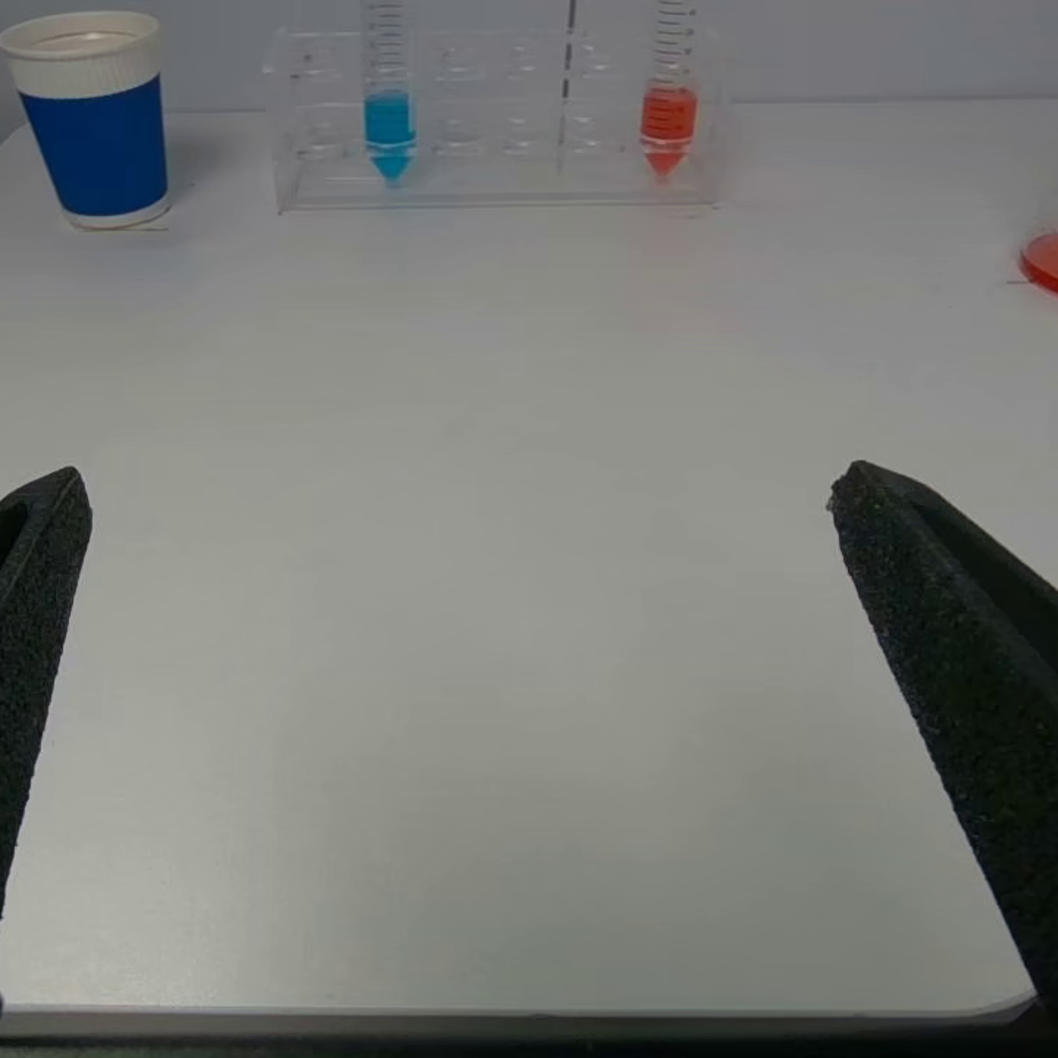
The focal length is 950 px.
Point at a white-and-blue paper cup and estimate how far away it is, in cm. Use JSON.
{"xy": [84, 56], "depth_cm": 44.2}
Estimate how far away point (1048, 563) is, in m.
0.30
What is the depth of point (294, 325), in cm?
42.4
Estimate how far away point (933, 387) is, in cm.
37.6
